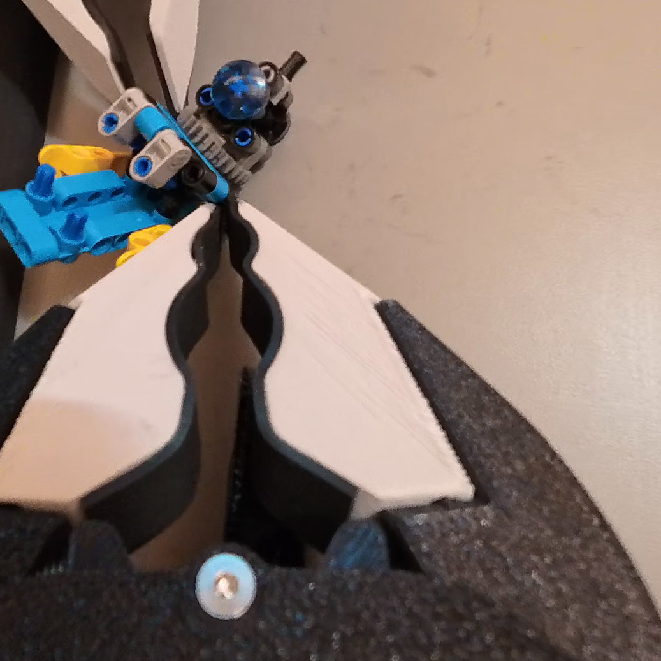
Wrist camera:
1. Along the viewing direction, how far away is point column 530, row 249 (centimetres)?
16.2 centimetres.
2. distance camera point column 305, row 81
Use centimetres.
17.1 centimetres.
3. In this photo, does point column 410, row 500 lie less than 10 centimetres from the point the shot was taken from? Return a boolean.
True
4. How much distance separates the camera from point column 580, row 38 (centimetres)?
17.3 centimetres.
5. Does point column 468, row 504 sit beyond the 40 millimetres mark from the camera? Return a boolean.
True
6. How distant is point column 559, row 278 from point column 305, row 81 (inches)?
4.0 inches.
